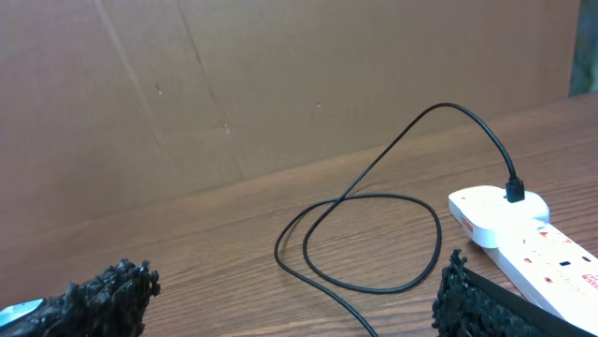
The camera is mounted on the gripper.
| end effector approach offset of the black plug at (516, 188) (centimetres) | 20.5 |
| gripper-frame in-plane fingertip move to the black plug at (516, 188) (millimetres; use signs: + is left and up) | [-227, -79] |
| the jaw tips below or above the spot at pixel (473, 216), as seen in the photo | below |
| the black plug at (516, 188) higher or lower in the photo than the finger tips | higher |
